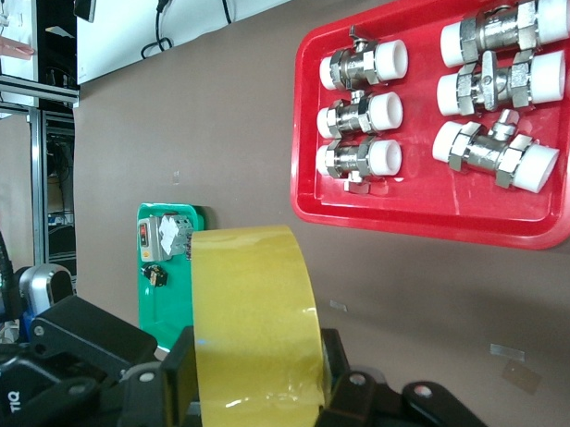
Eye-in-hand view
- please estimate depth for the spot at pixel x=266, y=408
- About 13.5 centimetres from the camera.
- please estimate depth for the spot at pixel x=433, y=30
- About 40.0 centimetres from the camera.
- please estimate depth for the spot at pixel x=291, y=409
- About 13.6 centimetres from the camera.
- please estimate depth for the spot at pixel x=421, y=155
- About 41.3 centimetres from the camera.
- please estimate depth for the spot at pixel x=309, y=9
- About 52.3 centimetres from the camera.
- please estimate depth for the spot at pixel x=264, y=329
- About 13.6 centimetres from the camera.
